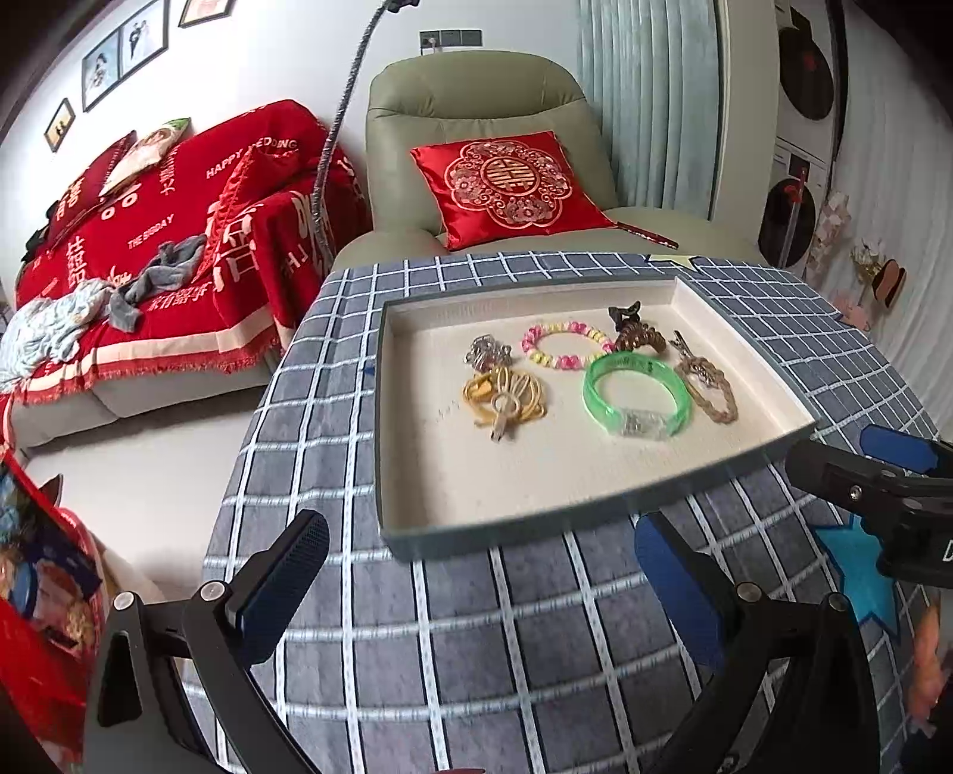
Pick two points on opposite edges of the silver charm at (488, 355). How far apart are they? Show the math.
Physical span ≈ 3.2 cm
Endpoints: (471, 346), (508, 366)
Apparent span = √((508 - 471)² + (366 - 346)²) = 42 px
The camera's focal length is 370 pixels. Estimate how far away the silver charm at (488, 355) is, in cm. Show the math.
Distance = focal length · physical span / apparent span = 370 · 3.2 / 42 = 28.2 cm
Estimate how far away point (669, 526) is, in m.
0.093
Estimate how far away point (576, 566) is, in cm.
16.6
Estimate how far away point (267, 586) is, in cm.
6.8
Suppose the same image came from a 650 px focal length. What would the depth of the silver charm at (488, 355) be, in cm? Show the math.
Distance = focal length · physical span / apparent span = 650 · 3.2 / 42 = 49.5 cm
